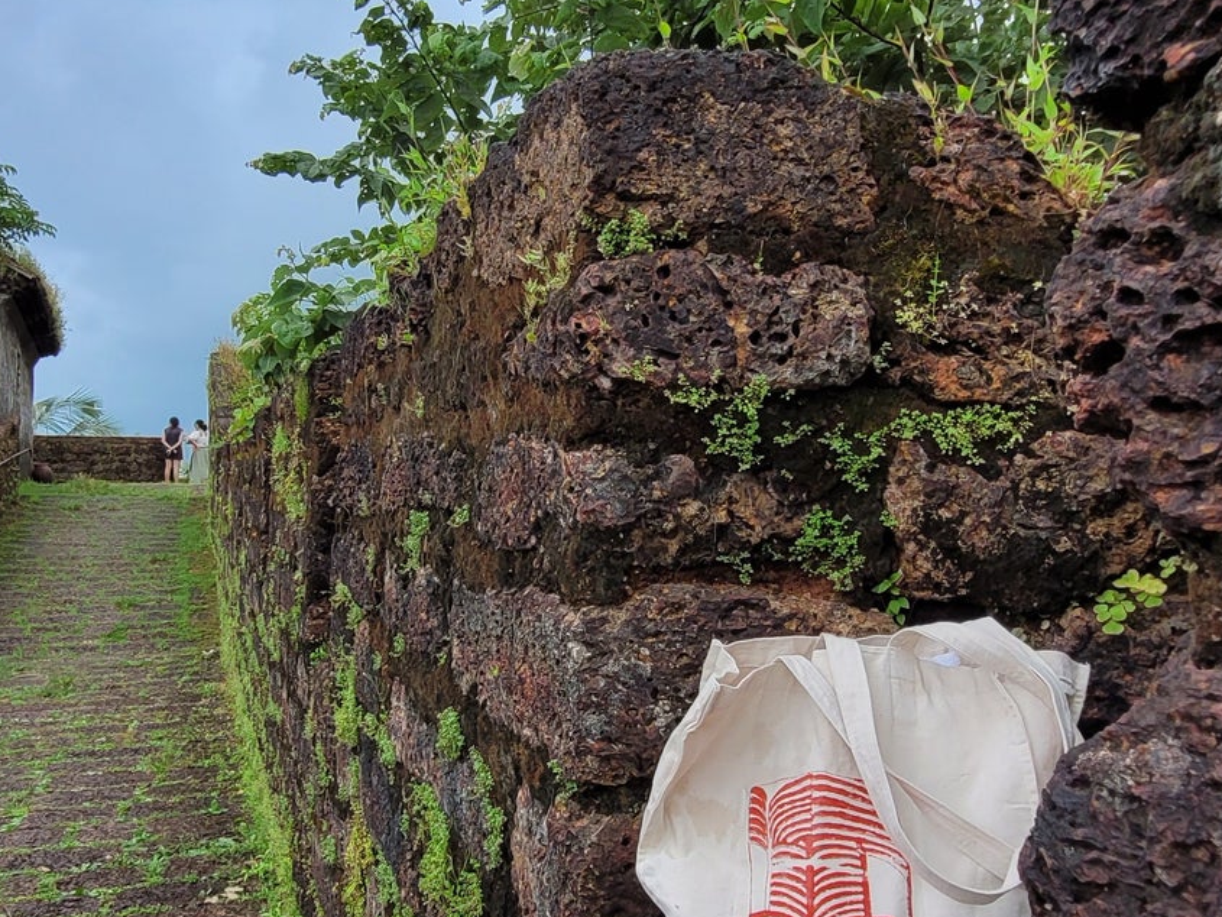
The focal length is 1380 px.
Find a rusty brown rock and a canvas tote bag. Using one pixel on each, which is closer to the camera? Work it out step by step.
Rusty brown rock: at (615, 663), depth ~ 108.2 cm
Canvas tote bag: at (855, 903), depth ~ 96.8 cm
Depths: 96.8 < 108.2
Closer to the camera: canvas tote bag
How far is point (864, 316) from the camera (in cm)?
109.8
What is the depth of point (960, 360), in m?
1.110
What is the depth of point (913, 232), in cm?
112.6
